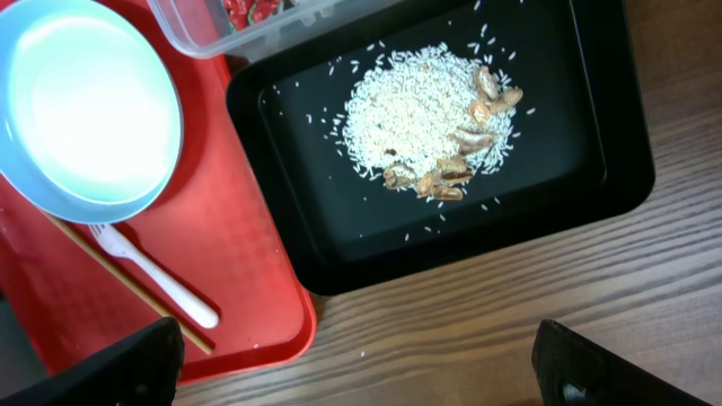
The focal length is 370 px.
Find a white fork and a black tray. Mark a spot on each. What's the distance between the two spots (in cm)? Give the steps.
White fork: pixel (119, 247), depth ~ 33.9 cm
Black tray: pixel (575, 178), depth ~ 28.8 cm
Gap across the image ~ 40.1 cm
Depth gap = 33.9 - 28.8 = 5.1 cm
Distance = sqrt(gap across the image**2 + depth gap**2) = sqrt(40.1**2 + 5.1**2) = 40.4 cm
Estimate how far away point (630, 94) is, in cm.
24.0
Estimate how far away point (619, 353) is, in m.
0.321
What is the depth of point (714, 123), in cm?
27.0
